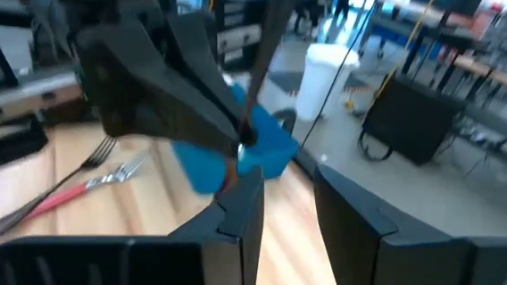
- Lateral shift needed to align the end effector with the thin dark fork handle at pixel column 10, row 221? I need it in centimeters. Format: JSON Count left as positive.
- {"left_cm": 31}
- Please estimate how far the thin dark fork handle at pixel column 10, row 221 lies ahead of the gripper tips along its pointing axis. I need it in centimeters. Format: JSON
- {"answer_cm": 18}
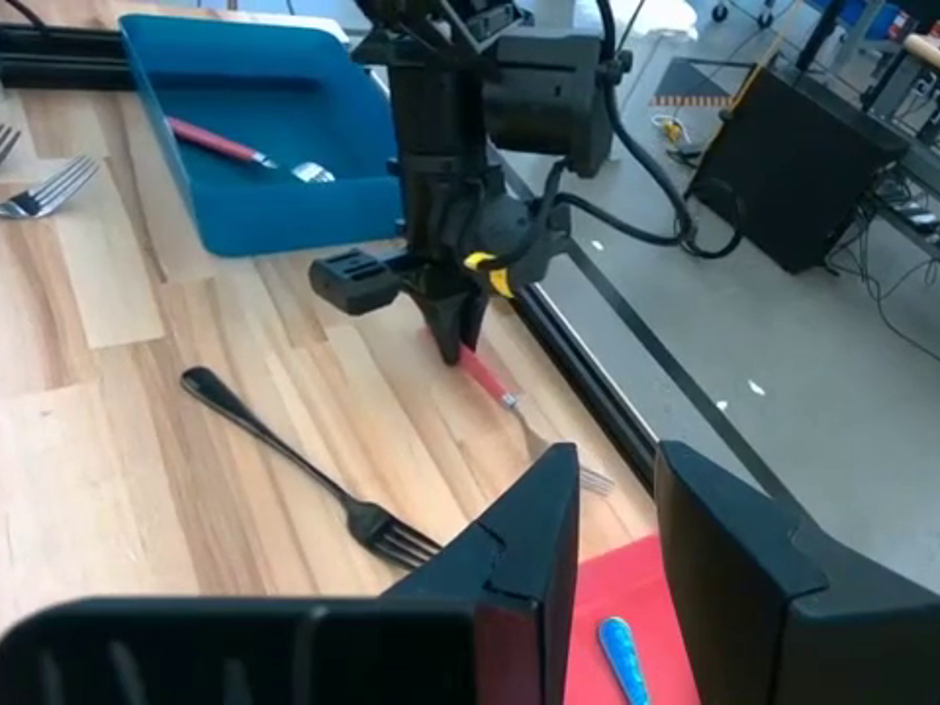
- Lateral shift needed to align the end effector with the fork at pixel column 378, row 529? I need it in centimeters. Format: JSON Positive means left.
- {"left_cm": 12}
- Please estimate how far the fork at pixel column 378, row 529 lies ahead of the gripper tips along its pointing axis. I need it in centimeters. Format: JSON
- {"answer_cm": 21}
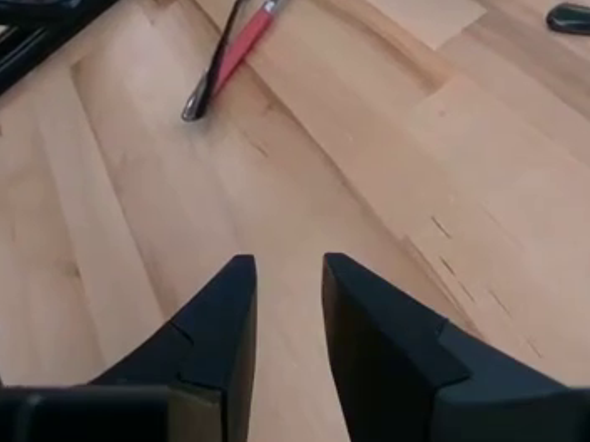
- Lateral shift needed to align the end effector with the thin dark fork handle at pixel column 572, row 19? I need it in centimeters. Format: JSON Positive means left.
- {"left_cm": -17}
- Please estimate how far the thin dark fork handle at pixel column 572, row 19 lies ahead of the gripper tips along its pointing axis. I need it in centimeters. Format: JSON
- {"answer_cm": 22}
